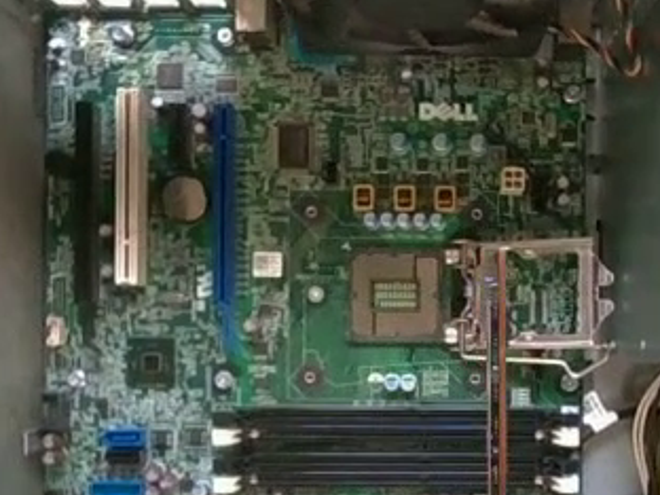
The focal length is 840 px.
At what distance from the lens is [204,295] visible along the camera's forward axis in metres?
0.389

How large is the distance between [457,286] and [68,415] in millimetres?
184

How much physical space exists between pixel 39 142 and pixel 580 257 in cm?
24.7

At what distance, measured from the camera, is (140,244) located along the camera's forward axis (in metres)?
0.385

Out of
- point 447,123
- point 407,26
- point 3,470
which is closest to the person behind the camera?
point 407,26

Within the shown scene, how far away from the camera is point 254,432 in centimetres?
37.4

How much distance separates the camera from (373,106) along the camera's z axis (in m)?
0.389

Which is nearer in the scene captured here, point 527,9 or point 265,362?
point 527,9

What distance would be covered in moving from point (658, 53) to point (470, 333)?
142 mm

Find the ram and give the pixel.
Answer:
[496, 438]

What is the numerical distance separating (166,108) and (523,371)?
0.199m

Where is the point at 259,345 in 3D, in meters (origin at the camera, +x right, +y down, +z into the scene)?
(-0.031, 0.045, 0.384)

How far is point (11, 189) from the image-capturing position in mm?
376

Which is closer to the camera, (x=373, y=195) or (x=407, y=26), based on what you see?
(x=407, y=26)

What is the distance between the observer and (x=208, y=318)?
1.272 feet

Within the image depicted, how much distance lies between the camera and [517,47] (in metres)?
0.325

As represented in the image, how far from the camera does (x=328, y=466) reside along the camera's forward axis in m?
0.370

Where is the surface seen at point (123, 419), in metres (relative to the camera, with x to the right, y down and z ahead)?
(-0.093, 0.079, 0.387)
